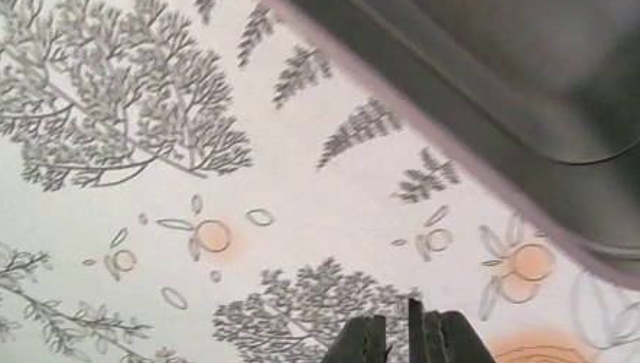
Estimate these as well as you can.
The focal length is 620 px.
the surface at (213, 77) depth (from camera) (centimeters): 14.9
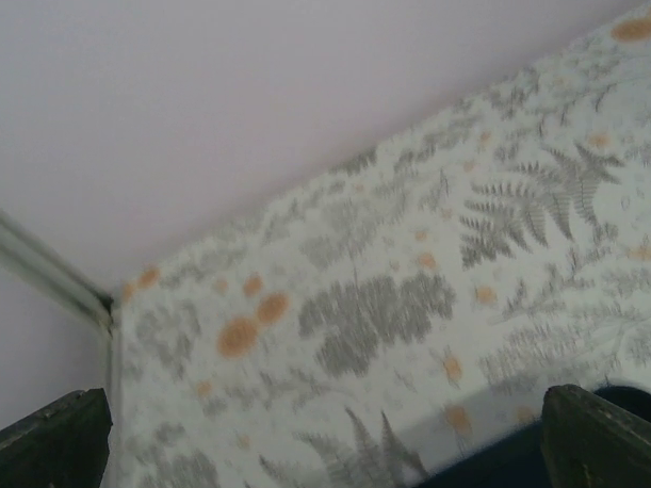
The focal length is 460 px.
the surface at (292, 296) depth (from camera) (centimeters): 41.4
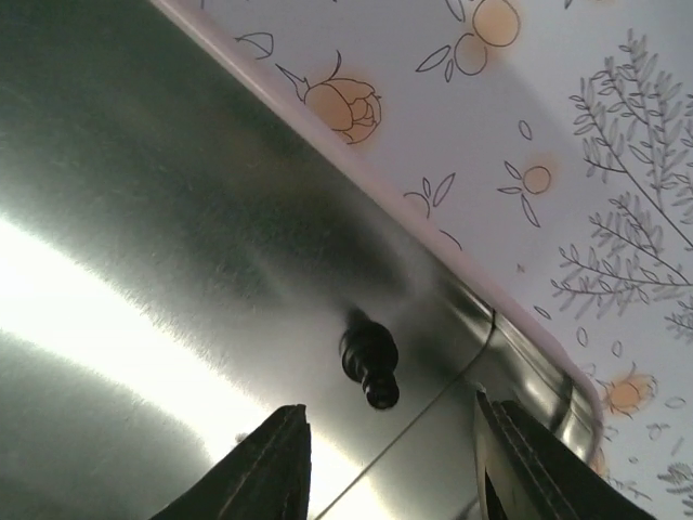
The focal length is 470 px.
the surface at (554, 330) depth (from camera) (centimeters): 14.4
